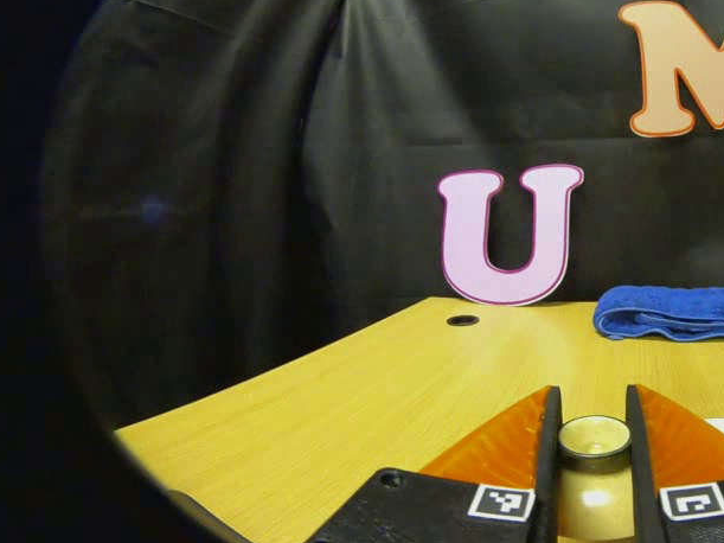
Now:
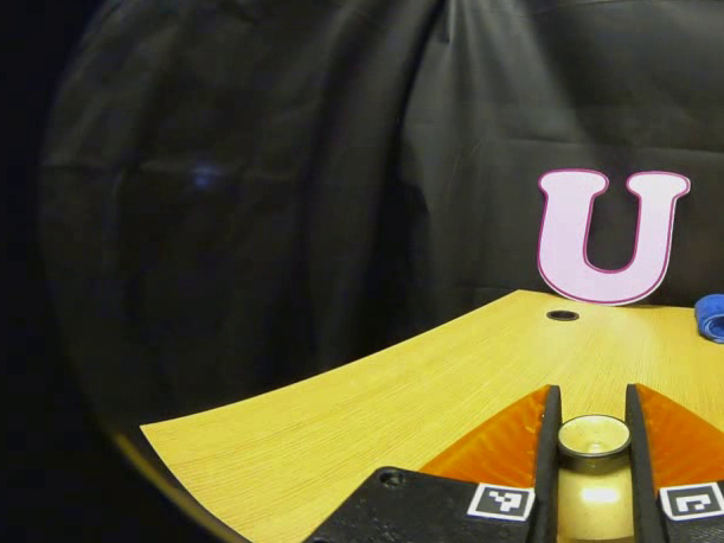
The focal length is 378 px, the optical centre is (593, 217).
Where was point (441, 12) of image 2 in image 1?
[336, 27]
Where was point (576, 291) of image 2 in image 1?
[481, 293]
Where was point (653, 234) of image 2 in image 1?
[550, 229]
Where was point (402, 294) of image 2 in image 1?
[322, 311]
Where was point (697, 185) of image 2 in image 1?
[591, 174]
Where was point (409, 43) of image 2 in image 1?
[303, 62]
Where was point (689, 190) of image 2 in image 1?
[582, 180]
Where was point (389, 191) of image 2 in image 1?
[295, 211]
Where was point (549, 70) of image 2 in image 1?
[439, 73]
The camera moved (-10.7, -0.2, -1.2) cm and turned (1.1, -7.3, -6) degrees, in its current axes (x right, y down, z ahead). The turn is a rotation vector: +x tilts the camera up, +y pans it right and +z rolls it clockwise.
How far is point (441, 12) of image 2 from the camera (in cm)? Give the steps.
Same point in image 1: (336, 27)
Lens distortion: too large to triangulate
Estimated depth ≈ 72.0 cm
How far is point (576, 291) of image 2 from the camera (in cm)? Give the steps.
Same point in image 1: (481, 293)
Lens distortion: too large to triangulate
Estimated depth ≈ 71.0 cm
